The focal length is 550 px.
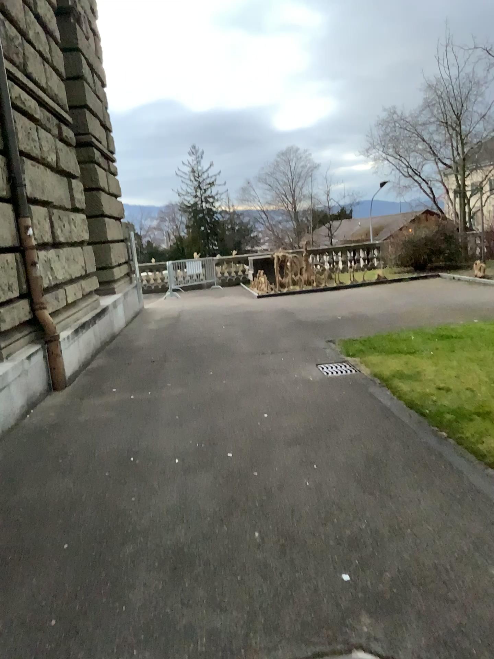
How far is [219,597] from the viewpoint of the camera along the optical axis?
7.86ft

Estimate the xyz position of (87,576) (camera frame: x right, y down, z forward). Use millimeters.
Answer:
(-749, 1203, 2592)

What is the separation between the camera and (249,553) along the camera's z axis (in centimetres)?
272

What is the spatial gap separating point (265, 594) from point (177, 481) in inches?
52.0

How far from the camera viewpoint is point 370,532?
2822 mm

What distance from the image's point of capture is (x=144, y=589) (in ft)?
8.14

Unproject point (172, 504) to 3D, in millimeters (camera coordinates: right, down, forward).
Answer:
(-440, 1091, 3279)

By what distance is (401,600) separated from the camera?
2293mm

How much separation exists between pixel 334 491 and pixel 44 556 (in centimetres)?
166

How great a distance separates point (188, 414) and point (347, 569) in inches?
104

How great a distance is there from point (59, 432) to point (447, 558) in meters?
3.31

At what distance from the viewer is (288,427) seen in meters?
4.48

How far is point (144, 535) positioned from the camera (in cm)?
294

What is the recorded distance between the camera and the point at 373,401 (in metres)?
4.97

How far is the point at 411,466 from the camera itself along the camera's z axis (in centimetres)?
357

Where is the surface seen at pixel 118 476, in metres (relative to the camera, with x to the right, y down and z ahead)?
(-0.86, 1.04, 3.71)
